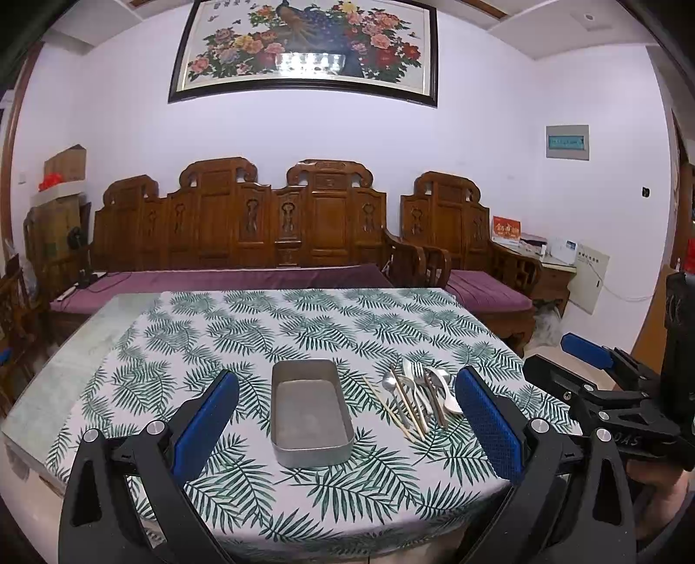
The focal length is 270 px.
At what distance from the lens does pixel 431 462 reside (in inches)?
13.88

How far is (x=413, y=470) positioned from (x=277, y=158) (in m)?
1.648

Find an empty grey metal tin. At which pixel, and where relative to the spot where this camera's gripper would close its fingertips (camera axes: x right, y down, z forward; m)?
[309, 412], offset (-0.067, 0.178, 0.317)

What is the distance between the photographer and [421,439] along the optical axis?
1.302 ft

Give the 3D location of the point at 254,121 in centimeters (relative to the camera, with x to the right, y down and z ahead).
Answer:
(-57.1, -107.2, 132.4)

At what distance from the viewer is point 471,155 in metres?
1.590

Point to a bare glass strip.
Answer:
(65, 373)

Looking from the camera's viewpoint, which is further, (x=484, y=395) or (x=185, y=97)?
(x=185, y=97)

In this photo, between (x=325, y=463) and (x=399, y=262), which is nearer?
(x=325, y=463)

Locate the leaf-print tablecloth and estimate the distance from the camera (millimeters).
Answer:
(261, 330), 693 millimeters

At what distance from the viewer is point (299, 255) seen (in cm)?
156.0

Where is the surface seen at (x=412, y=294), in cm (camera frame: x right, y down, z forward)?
(24.4, -0.2, 99.0)

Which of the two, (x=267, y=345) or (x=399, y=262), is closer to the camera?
(x=267, y=345)

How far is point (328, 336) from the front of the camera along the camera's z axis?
69.4 cm

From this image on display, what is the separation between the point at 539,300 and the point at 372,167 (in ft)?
4.845

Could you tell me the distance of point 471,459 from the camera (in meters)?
0.350

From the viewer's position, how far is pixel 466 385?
105 millimetres

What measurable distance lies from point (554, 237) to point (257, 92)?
2.359 m

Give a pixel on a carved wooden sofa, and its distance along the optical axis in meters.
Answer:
(243, 226), 1.481 meters

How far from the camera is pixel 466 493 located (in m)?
0.289

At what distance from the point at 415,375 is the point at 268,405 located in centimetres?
31.6
